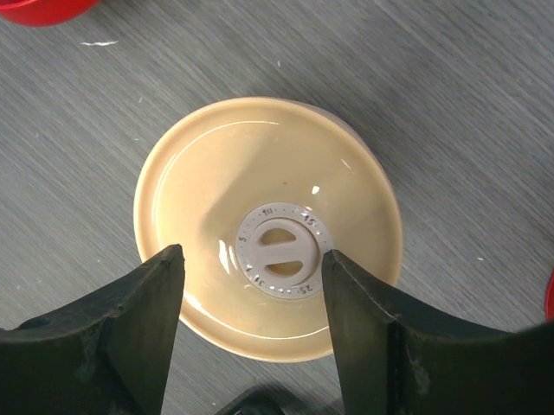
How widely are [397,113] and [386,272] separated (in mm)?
96

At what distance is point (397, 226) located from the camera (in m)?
0.14

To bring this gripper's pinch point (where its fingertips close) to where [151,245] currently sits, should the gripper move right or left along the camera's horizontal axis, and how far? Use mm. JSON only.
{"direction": "left", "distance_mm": 47}

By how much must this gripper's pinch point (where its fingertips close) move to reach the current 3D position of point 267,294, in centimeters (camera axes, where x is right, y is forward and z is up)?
(0.6, 1.1, -1.7)

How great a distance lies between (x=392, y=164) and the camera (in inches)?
8.18

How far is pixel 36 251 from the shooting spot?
27.6 centimetres

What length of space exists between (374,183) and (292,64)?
0.10 m

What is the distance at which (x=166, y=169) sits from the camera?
0.508 feet

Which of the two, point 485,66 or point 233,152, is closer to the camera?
point 233,152

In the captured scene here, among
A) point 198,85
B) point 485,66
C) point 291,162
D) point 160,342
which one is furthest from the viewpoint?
point 198,85

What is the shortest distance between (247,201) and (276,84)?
8.9 centimetres

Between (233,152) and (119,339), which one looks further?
(233,152)

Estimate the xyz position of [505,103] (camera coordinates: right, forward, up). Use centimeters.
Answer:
(11.3, 18.9, 5.2)

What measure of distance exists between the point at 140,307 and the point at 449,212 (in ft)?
0.57

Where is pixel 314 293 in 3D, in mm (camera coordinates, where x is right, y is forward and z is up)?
(15, 155, -35)

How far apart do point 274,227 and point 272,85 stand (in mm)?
97

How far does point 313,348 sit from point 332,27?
15.9 cm

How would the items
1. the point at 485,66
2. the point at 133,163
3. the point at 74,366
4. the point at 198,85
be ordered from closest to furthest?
the point at 74,366, the point at 485,66, the point at 198,85, the point at 133,163

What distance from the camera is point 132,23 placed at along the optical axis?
0.22 meters

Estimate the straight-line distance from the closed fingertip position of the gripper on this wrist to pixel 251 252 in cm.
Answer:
0.7

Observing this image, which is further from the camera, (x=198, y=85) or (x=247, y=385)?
(x=247, y=385)

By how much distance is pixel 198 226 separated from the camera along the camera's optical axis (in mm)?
160

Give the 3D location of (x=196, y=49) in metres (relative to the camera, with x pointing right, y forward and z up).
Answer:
(-0.046, 0.213, 0.091)

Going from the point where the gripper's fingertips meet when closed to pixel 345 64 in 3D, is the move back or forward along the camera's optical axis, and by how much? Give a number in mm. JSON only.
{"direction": "forward", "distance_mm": 51}

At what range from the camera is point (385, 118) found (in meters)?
0.20

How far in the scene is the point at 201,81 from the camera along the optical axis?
0.713 ft

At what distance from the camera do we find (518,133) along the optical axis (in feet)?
0.63
